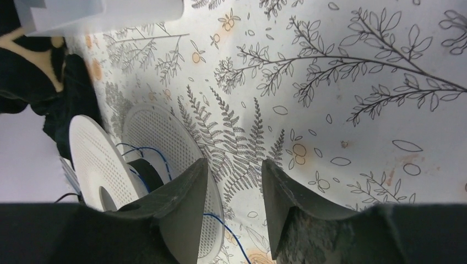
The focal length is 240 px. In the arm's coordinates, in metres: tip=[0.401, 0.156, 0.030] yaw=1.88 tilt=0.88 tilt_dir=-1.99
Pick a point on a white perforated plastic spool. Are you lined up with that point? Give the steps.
White perforated plastic spool: at (155, 130)
Going straight down, the gripper lands at: (259, 151)
Offset right in the image ≈ -0.144 m
Offset up in the image ≈ -0.016 m (measured in the arm's xy plane; from this camera angle, the point appears above the landing spot)
Image right, in the arm's axes = (cos(yaw), sin(yaw)) = (cos(1.88), sin(1.88)) = (-0.304, 0.953)
Image up, in the arm's axes = (-sin(yaw), cos(yaw)) = (-0.953, -0.304)
Move = offset right * image right + offset up * image up = -0.144 * (-0.304, 0.953) + (-0.016) * (-0.953, -0.304) = (0.059, -0.132) m
New position = tip + move = (0.401, 0.156) + (0.059, -0.132) = (0.460, 0.024) m
Distance to move = sqrt(0.059^2 + (-0.132)^2) = 0.145 m
Lined up (within 0.02 m)? 0.145 >= 0.02, so no
